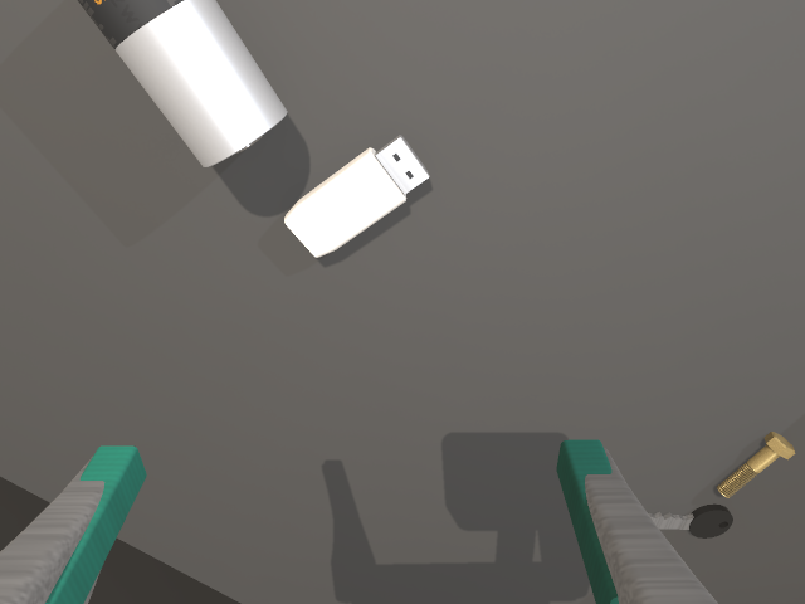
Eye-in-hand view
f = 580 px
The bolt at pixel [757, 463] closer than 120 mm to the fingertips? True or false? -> false
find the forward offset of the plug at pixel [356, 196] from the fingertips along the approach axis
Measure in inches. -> Something like 3.5 in.
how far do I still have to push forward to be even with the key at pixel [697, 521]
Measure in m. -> 0.097 m along the approach axis.
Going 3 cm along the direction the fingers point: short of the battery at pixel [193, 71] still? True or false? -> true
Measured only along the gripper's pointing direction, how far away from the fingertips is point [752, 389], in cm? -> 10.1 cm in the pointing direction.
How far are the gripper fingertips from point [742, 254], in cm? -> The fingertips are 15.6 cm from point [742, 254].
